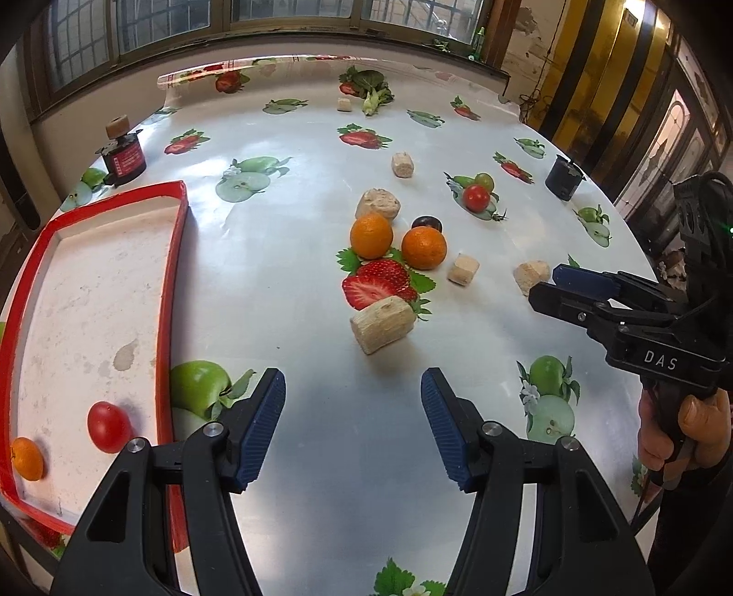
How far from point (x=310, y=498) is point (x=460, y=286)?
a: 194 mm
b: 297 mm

a

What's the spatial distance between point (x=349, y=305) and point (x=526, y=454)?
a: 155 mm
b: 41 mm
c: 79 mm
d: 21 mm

a

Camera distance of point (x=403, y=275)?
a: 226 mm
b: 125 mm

a

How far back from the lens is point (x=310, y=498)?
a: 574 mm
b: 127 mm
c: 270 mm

b

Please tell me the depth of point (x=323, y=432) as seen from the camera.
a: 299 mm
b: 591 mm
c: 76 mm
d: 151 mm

d

